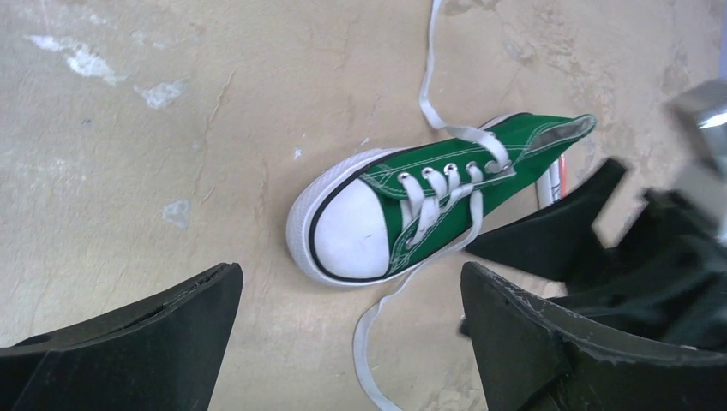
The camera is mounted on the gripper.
Along the camera's viewing axis, the shoe located at 429,210 is 25 centimeters out.
Along the camera's viewing axis, pixel 433,376 is 32 centimeters out.
Along the camera's viewing axis, pixel 484,211 is 28 centimeters out.
Along the camera's viewing axis, pixel 256,237 is 24 centimeters out.
Along the camera's viewing axis, pixel 112,247 is 20 centimeters out.
